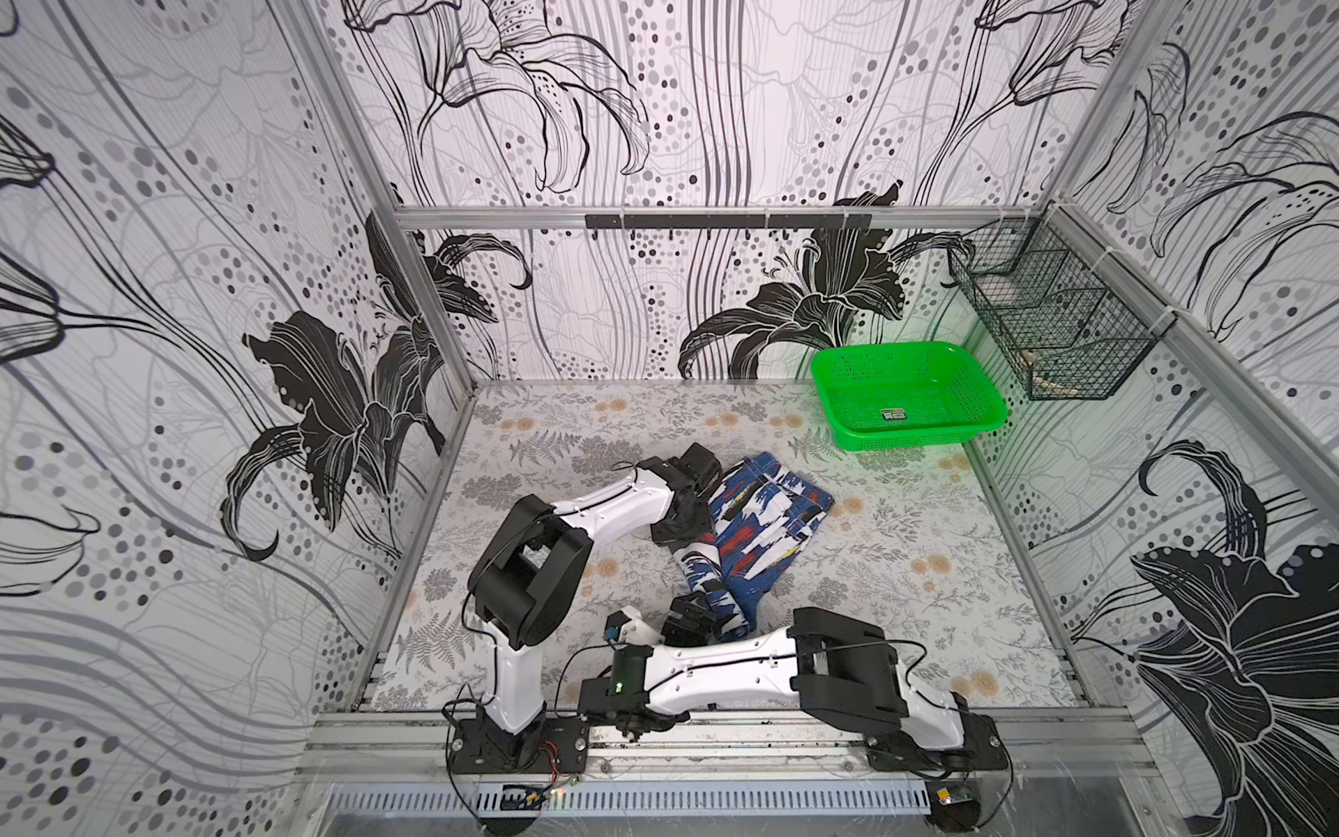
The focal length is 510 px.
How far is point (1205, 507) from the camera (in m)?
0.667
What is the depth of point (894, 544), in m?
0.966
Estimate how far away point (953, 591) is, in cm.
90.4
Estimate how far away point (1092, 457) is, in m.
0.858
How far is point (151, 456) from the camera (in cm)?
53.3
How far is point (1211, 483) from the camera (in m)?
0.655
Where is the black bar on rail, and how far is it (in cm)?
(610, 221), 93.1 cm
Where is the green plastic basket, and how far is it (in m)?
(875, 396), 1.202 m
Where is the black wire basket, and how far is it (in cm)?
(1058, 309), 90.5 cm
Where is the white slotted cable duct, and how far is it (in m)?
(891, 793), 0.718 m
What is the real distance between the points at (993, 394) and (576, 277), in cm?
93.2
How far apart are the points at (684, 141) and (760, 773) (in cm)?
99.6
